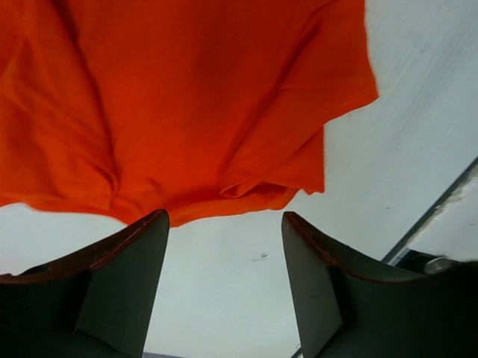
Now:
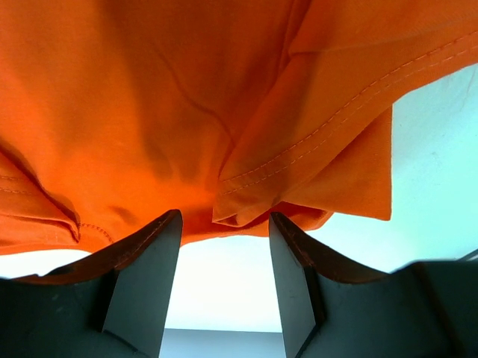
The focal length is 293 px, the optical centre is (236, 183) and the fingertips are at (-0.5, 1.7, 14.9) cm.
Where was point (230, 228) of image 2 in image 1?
[229, 198]
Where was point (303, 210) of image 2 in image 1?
[274, 188]
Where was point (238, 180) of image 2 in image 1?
[243, 160]
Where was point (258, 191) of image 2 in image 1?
[254, 167]
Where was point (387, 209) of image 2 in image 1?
[322, 186]
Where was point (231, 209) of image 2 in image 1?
[236, 180]
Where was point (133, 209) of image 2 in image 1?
[163, 182]
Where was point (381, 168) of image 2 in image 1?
[319, 159]
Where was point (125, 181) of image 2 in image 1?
[166, 158]
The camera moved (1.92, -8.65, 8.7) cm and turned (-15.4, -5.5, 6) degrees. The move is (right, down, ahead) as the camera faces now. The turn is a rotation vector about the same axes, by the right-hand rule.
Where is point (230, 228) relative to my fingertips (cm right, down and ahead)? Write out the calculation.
In image 1: (229, 198)
Lens distortion: small
Corrected for the turn = (229, 198) rotated by (15.4, 5.5, -6) degrees = (255, 117)
Parallax in y = 117 - 228 = -111 px
Pixels from centre = 117 - 183 = -66 px
Depth = (focal length * move down - pixels from centre * move ahead) / parallax = (293 * (-8.65) - (-66) * 8.7) / (-111) = (-2534.45 - (-574.2)) / (-111) = -1960.25 / (-111) = 17.7 cm
Right of the camera = (x - centre x) * depth / focal length = (230 - 236) * 17.7 / 293 = -0.4 cm
Down from the camera = (y - centre y) * depth / focal length = (228 - 183) * 17.7 / 293 = 2.7 cm
From the fingertips = (right, down, depth) - fingertips = (-0.4, 2.7, 17.7) - (-0.5, 1.7, 14.9) = (0.1, 1.0, 2.8) cm
Between the fingers? no
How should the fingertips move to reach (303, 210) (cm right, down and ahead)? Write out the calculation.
In image 1: (274, 188)
Lens distortion: small
Corrected for the turn = (274, 188) rotated by (15.4, 5.5, -6) degrees = (301, 101)
Parallax in y = 101 - 210 = -109 px
Pixels from centre = 101 - 183 = -82 px
Depth = (focal length * move down - pixels from centre * move ahead) / parallax = (293 * (-8.65) - (-82) * 8.7) / (-109) = (-2534.45 - (-713.4)) / (-109) = -1821.05 / (-109) = 16.7 cm
Right of the camera = (x - centre x) * depth / focal length = (303 - 236) * 16.7 / 293 = 3.8 cm
Down from the camera = (y - centre y) * depth / focal length = (210 - 183) * 16.7 / 293 = 1.5 cm
From the fingertips = (right, down, depth) - fingertips = (3.8, 1.5, 16.7) - (-0.5, 1.7, 14.9) = (4.3, -0.2, 1.8) cm
Between the fingers? maybe
